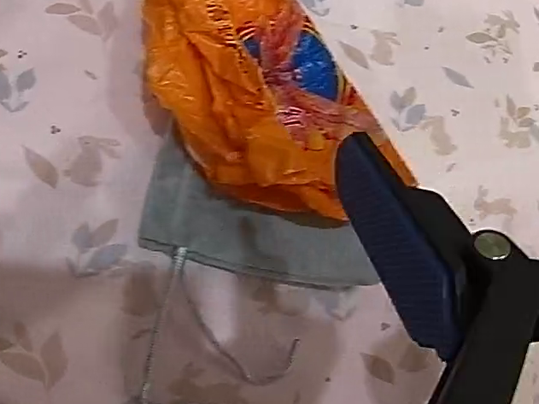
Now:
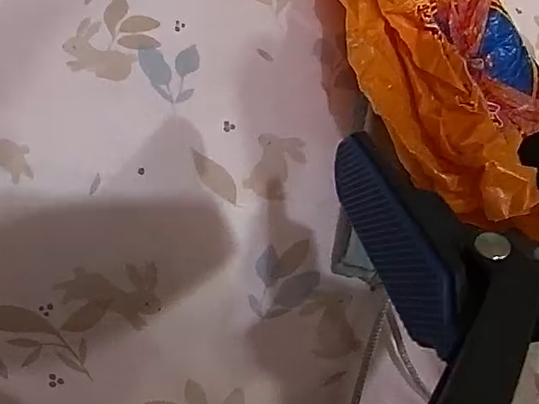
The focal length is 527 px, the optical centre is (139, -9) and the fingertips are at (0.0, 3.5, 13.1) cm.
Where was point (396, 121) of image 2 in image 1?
[188, 118]
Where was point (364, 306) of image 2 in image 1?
[167, 275]
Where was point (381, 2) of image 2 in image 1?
[184, 24]
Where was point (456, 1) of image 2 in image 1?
[272, 25]
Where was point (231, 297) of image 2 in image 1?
[51, 259]
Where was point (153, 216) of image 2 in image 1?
out of view
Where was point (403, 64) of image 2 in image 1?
[204, 73]
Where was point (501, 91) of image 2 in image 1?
[307, 99]
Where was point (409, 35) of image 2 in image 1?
[210, 50]
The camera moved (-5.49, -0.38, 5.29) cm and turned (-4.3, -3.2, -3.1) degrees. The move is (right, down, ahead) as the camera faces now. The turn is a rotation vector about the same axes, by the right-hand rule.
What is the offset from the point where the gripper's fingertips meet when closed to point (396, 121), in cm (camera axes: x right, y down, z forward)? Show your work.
In image 1: (188, 118)
Lens distortion: too large to triangulate
Depth ≈ 14.8 cm
Right of the camera ≈ 8.1 cm
Down from the camera ≈ 4.1 cm
From the fingertips = (right, down, depth) − fingertips = (8.1, 4.1, 14.8) − (0.0, 3.5, 13.1) = (8.1, 0.6, 1.7) cm
Between the fingers? no
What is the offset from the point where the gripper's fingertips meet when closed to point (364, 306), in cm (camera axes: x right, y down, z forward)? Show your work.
In image 1: (167, 275)
Lens distortion: too large to triangulate
Depth ≈ 13.2 cm
Right of the camera ≈ 7.0 cm
Down from the camera ≈ 9.8 cm
From the fingertips = (right, down, depth) − fingertips = (7.0, 9.8, 13.2) − (0.0, 3.5, 13.1) = (7.0, 6.3, 0.1) cm
Between the fingers? no
